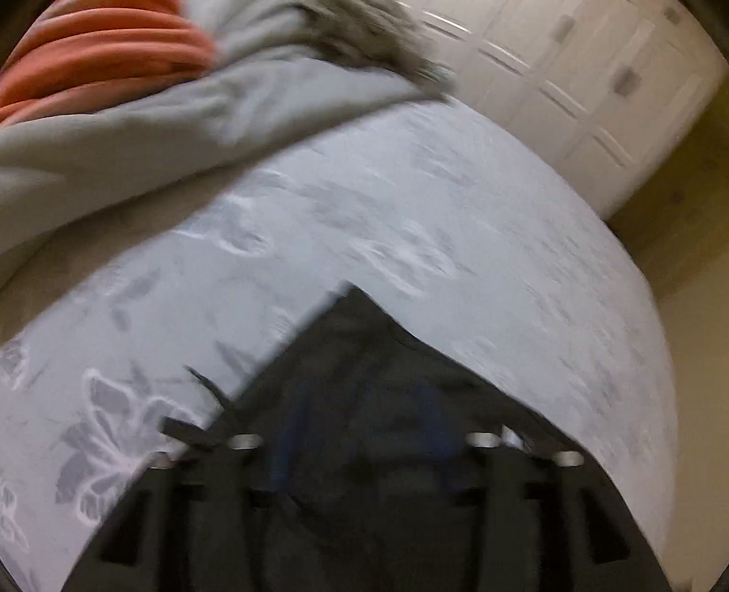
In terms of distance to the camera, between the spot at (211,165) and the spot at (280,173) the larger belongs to the spot at (280,173).
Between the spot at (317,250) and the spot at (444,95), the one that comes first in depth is the spot at (317,250).
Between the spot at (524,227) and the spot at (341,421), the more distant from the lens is the spot at (524,227).
